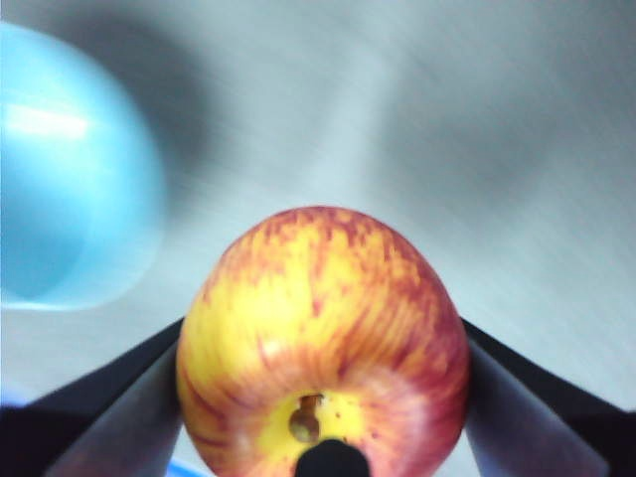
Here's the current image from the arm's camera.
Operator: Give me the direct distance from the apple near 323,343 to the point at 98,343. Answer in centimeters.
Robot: About 22.2 centimeters
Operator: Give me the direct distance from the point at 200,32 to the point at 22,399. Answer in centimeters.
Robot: About 24.3 centimeters
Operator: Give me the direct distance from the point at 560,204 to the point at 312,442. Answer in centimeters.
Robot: About 17.2 centimeters
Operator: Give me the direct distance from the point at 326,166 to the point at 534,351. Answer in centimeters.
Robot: About 13.9 centimeters
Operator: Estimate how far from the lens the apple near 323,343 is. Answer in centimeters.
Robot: About 8.4 centimeters
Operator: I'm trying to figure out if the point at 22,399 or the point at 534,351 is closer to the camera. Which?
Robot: The point at 534,351
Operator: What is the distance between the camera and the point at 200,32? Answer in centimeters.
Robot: About 21.3 centimeters
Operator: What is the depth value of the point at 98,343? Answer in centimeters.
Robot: About 25.9 centimeters
